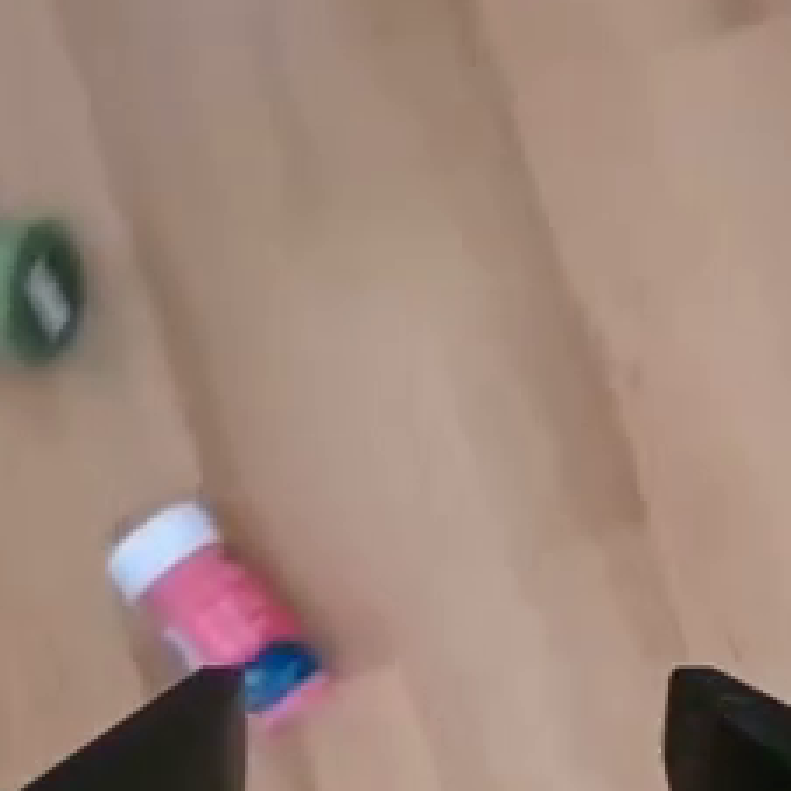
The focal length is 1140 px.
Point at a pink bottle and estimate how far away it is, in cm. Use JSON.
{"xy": [204, 610], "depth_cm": 36.1}
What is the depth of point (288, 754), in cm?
39.5
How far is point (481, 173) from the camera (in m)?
0.372
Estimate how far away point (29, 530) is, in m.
0.417
